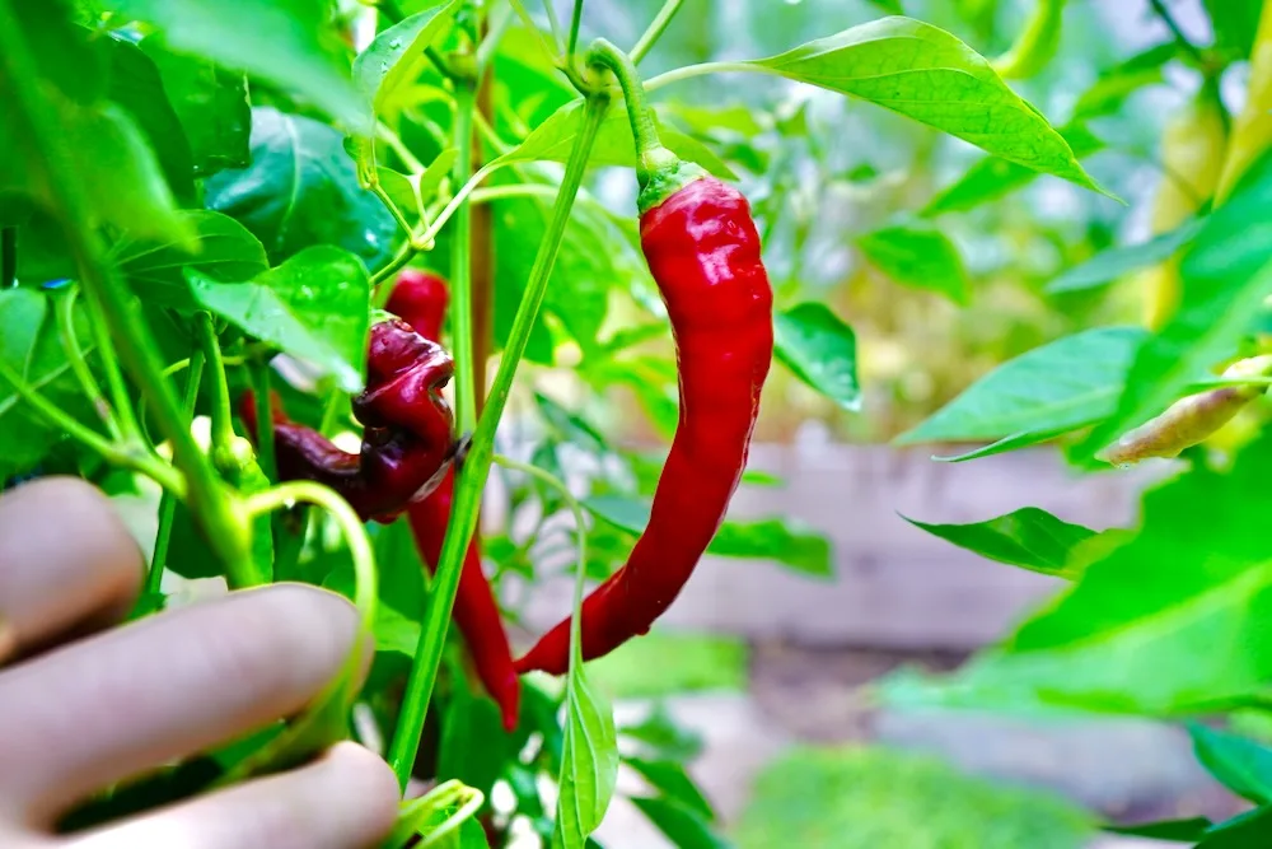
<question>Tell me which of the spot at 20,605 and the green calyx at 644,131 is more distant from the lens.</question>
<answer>green calyx at 644,131</answer>
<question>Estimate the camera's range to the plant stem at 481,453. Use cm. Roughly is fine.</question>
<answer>33</answer>
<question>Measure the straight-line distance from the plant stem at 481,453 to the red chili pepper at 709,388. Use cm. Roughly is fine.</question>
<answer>6</answer>
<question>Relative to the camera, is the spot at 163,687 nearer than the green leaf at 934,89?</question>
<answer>Yes</answer>
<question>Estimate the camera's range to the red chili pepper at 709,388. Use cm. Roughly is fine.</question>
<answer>36</answer>
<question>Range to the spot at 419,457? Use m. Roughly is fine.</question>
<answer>0.35</answer>
